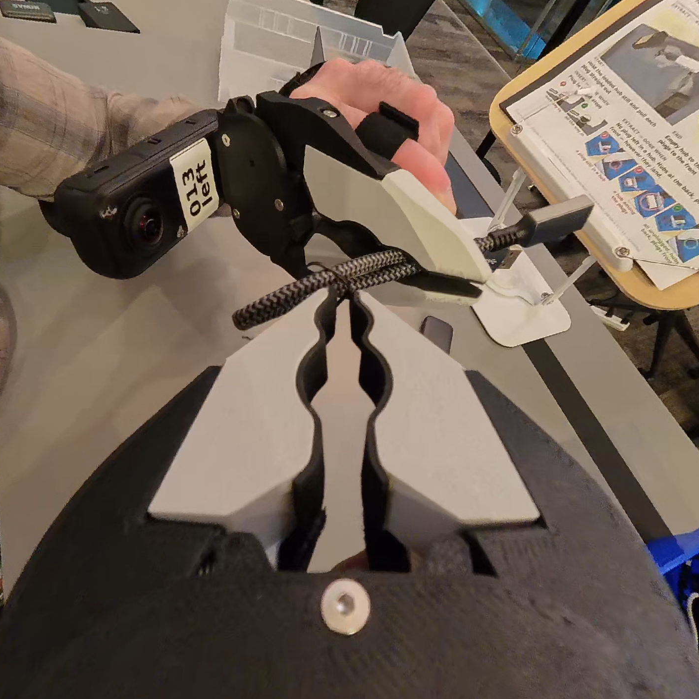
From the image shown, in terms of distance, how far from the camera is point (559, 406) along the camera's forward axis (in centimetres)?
52.4

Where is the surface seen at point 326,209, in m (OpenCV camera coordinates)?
(-0.011, -0.064, 0.176)

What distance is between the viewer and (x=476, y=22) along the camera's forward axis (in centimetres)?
339.1

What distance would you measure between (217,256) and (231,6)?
463mm

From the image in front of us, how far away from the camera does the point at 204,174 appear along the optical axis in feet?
0.660

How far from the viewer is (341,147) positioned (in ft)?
0.510

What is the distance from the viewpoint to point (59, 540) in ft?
0.199

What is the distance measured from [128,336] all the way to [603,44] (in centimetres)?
62.4

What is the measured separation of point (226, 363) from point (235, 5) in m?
0.770

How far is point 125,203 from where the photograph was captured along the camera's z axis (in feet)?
0.516

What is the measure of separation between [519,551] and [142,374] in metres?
0.383

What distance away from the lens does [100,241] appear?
0.157 metres

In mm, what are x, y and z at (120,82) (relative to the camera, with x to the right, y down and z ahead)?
(-329, -383, 546)

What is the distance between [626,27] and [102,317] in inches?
26.00

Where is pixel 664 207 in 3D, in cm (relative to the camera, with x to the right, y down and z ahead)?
(32.1, -14.7, 40.9)

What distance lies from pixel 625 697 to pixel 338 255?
0.169 m

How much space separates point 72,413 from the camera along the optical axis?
340 millimetres

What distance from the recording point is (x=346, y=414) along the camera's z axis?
0.423 m
